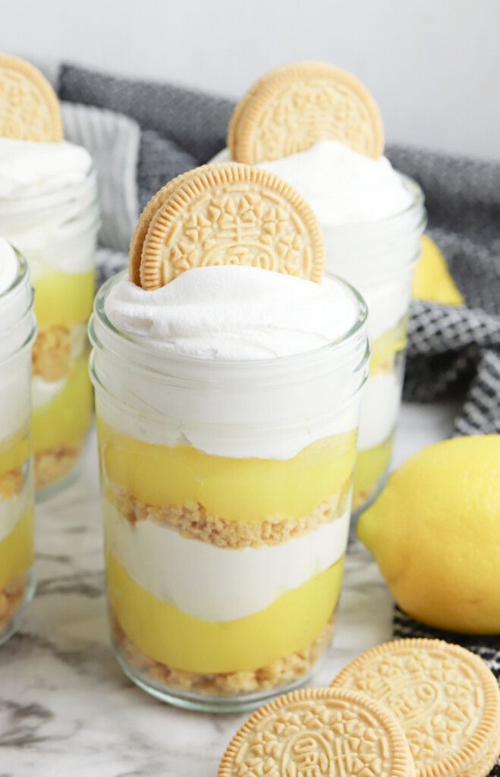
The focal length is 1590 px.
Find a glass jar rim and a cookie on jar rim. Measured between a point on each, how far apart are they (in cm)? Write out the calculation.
Glass jar rim: pixel (227, 363), depth ≈ 37.5 cm
Cookie on jar rim: pixel (225, 226), depth ≈ 39.3 cm
Offset across the image ≈ 3.4 cm
Depth offset = 39.3 - 37.5 = 1.8 cm
Distance = √(offset across the image² + depth offset²) = √(3.4² + 1.8²) = 3.8 cm
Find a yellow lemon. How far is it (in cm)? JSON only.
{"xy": [434, 277], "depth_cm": 59.4}
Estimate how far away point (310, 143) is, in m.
0.487
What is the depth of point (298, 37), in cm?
69.3
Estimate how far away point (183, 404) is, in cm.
38.0
